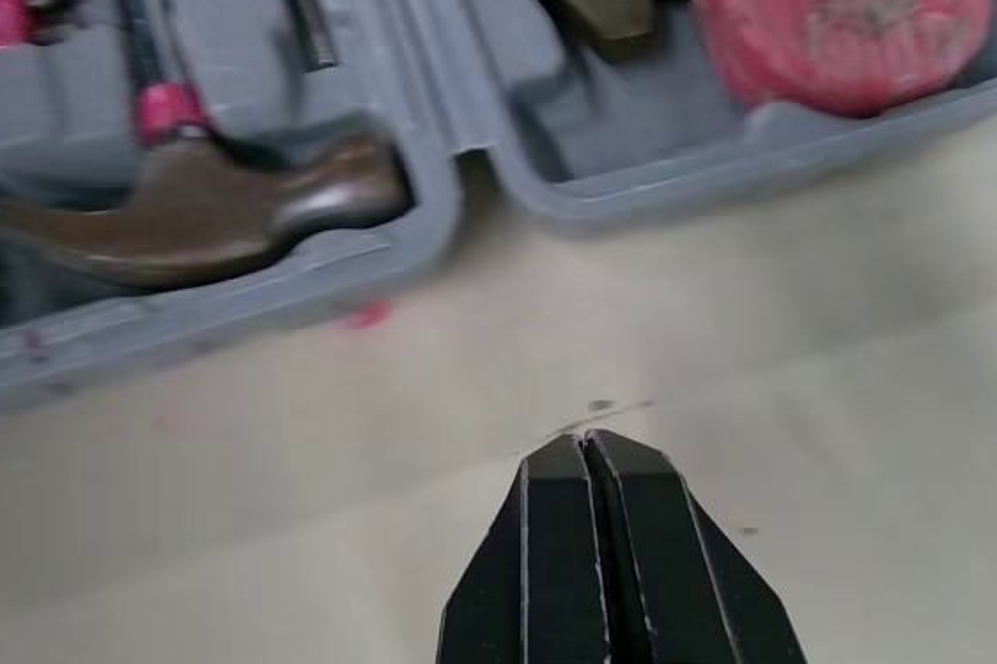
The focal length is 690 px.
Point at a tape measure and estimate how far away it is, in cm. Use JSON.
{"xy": [847, 34], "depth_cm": 13.6}
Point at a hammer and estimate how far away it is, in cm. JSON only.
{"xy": [216, 192], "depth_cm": 12.5}
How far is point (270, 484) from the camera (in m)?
0.13
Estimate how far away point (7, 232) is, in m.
0.12
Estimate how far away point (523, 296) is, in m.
0.14
